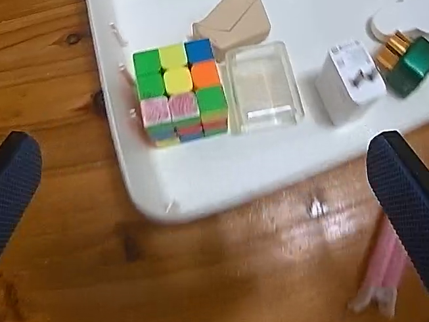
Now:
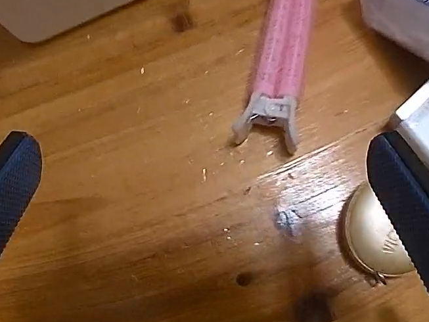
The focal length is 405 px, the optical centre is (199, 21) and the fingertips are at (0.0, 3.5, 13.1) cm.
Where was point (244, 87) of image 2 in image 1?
[358, 268]
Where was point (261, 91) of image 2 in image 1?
[375, 282]
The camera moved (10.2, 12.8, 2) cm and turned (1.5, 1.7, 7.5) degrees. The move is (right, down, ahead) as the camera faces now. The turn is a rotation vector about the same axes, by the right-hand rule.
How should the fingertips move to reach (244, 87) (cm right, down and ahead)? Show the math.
In image 1: (358, 268)
Lens distortion: too large to triangulate
Depth ≈ 21.0 cm
Right of the camera = (x - centre x) · depth / focal length = (244 - 199) · 21.0 / 405 = 2.3 cm
Down from the camera = (y - centre y) · depth / focal length = (87 - 21) · 21.0 / 405 = 3.4 cm
From the fingertips = (right, down, depth) - fingertips = (2.3, 3.4, 21.0) - (0.0, 3.5, 13.1) = (2.3, -0.1, 7.9) cm
Between the fingers? no
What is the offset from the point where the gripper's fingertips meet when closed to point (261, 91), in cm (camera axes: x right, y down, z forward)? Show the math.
In image 1: (375, 282)
Lens distortion: too large to triangulate
Depth ≈ 18.4 cm
Right of the camera = (x - centre x) · depth / focal length = (261 - 199) · 18.4 / 405 = 2.8 cm
Down from the camera = (y - centre y) · depth / focal length = (91 - 21) · 18.4 / 405 = 3.2 cm
From the fingertips = (right, down, depth) - fingertips = (2.8, 3.2, 18.4) - (0.0, 3.5, 13.1) = (2.8, -0.3, 5.3) cm
Between the fingers? no
